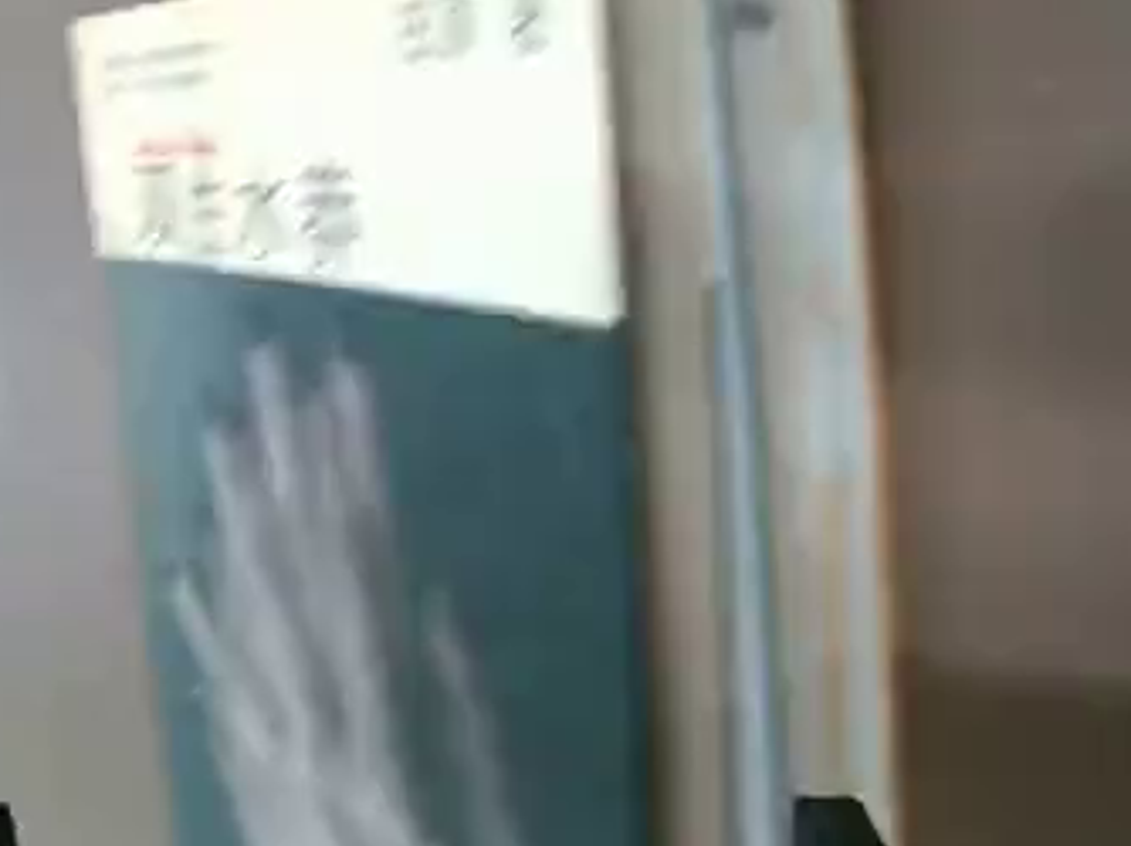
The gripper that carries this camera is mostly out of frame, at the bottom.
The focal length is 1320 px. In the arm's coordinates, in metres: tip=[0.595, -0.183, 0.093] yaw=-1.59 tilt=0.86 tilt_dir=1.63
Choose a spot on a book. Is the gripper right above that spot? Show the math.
Book: at (387, 549)
Where the gripper would land: (608, 724)
Gap right in the picture ≈ -0.052 m
Gap up in the picture ≈ 0.011 m
Picture right, in the arm's axes = (cos(yaw), sin(yaw)) = (cos(-1.59), sin(-1.59)) = (-0.019, -1.000)
Picture up, in the arm's axes = (-sin(yaw), cos(yaw)) = (1.000, -0.019)
Move = gap right × picture right + gap up × picture up = -0.052 × (-0.019, -1.000) + 0.011 × (1.000, -0.019) = (0.012, 0.052) m
New position = tip + move = (0.595, -0.183) + (0.012, 0.052) = (0.607, -0.131) m
Length of the move = √(0.012² + 0.052²) = 0.053 m
Lined up (within 0.02 m)? 0.053 ≥ 0.02, so no
